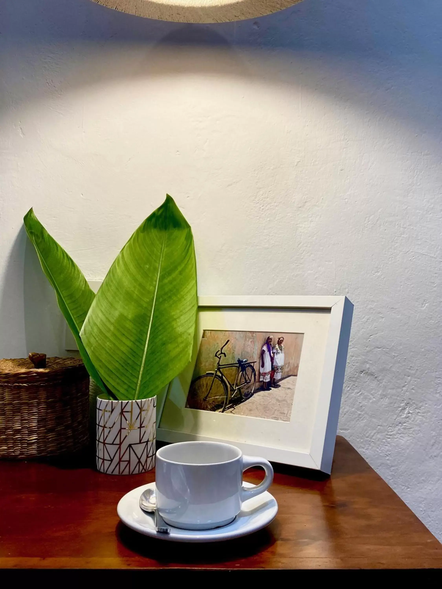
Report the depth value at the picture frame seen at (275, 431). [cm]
79 cm
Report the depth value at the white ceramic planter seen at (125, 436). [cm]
78 cm
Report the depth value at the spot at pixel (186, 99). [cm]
101 cm
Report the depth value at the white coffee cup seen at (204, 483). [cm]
58 cm
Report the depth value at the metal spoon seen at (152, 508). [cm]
62 cm
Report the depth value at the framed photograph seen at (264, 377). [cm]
84 cm
